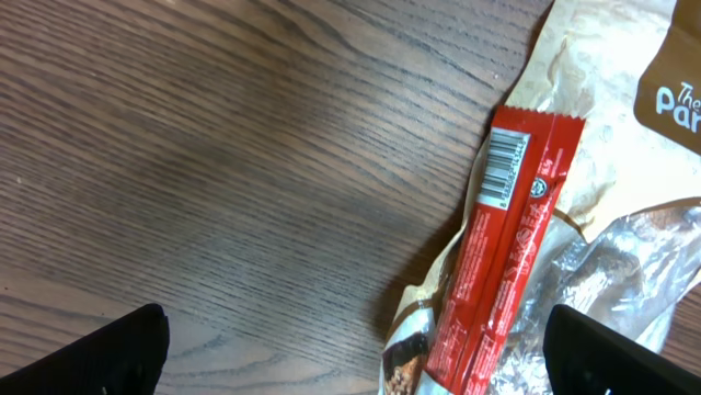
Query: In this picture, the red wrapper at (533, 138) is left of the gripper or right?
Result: right
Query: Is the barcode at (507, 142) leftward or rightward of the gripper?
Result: right
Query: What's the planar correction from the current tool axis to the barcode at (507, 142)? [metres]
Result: right: 0.066, up: 0.028
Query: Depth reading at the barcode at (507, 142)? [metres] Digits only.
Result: 0.148
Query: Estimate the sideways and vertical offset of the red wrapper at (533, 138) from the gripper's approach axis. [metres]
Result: right: 0.075, up: 0.031
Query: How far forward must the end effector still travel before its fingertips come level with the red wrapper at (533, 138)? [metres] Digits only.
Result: 0.069
